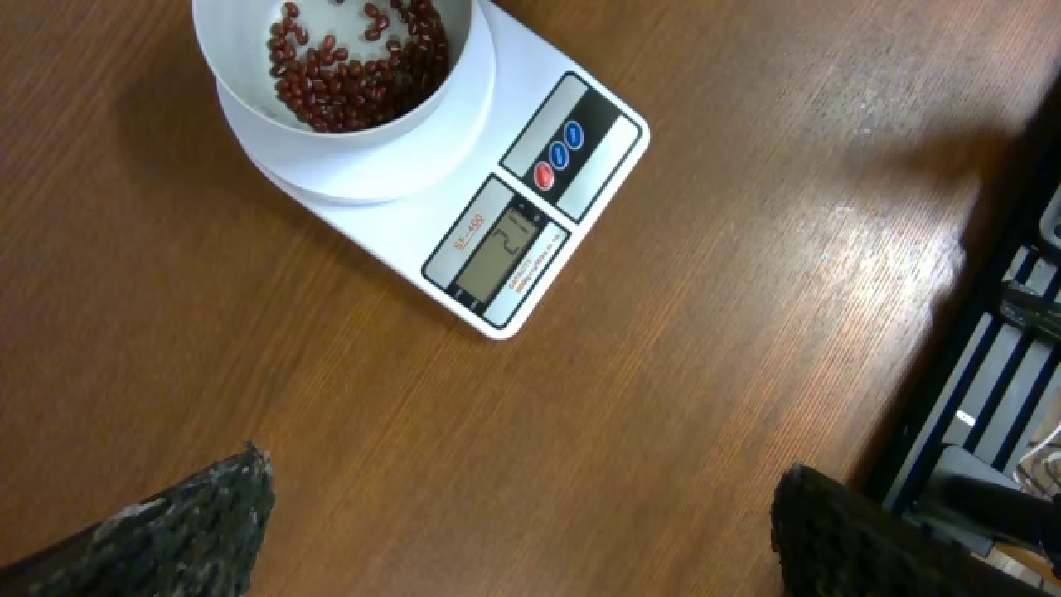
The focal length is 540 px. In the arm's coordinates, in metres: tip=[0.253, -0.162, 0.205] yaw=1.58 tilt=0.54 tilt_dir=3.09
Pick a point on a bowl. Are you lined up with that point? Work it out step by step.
Bowl: pixel (241, 72)
Going straight down, the gripper lands at: (514, 389)
Error right in the picture ≈ -0.128 m
Error up in the picture ≈ 0.150 m
Picture right, in the arm's axes = (cos(yaw), sin(yaw)) = (cos(1.58), sin(1.58)) = (-0.009, 1.000)
Picture up, in the arm's axes = (-sin(yaw), cos(yaw)) = (-1.000, -0.009)
Move = error right × picture right + error up × picture up = -0.128 × (-0.009, 1.000) + 0.150 × (-1.000, -0.009) = (-0.149, -0.129) m
New position = tip + move = (0.253, -0.162) + (-0.149, -0.129) = (0.104, -0.291) m
Length of the move = √((-0.149)² + (-0.129)²) = 0.197 m
Lined up (within 0.02 m)? 0.197 ≥ 0.02, so no
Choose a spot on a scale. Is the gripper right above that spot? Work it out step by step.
Scale: pixel (473, 221)
Going straight down, the gripper lands at: (514, 389)
Error right in the picture ≈ -0.023 m
Error up in the picture ≈ 0.092 m
Picture right, in the arm's axes = (cos(yaw), sin(yaw)) = (cos(1.58), sin(1.58)) = (-0.009, 1.000)
Picture up, in the arm's axes = (-sin(yaw), cos(yaw)) = (-1.000, -0.009)
Move = error right × picture right + error up × picture up = -0.023 × (-0.009, 1.000) + 0.092 × (-1.000, -0.009) = (-0.092, -0.024) m
New position = tip + move = (0.253, -0.162) + (-0.092, -0.024) = (0.161, -0.186) m
Length of the move = √((-0.092)² + (-0.024)²) = 0.095 m
Lined up (within 0.02 m)? 0.095 ≥ 0.02, so no
